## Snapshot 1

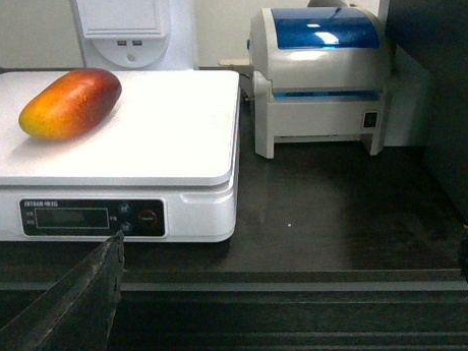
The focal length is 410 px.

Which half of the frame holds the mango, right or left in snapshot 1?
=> Left
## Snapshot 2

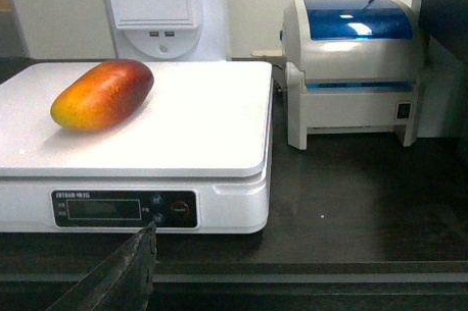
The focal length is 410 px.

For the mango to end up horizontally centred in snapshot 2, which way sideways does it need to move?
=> Right
